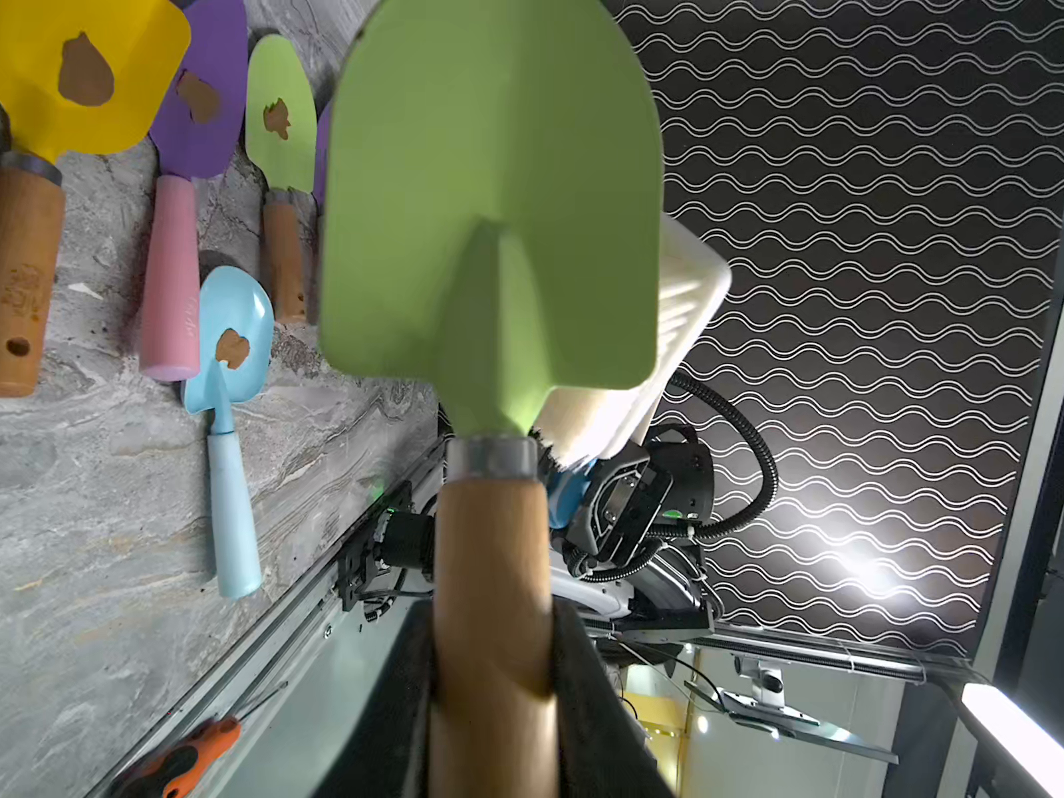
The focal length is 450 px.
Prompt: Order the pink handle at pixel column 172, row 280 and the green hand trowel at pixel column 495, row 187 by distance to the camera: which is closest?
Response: the green hand trowel

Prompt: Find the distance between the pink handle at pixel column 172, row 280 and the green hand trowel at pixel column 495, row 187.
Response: ~21.1 cm

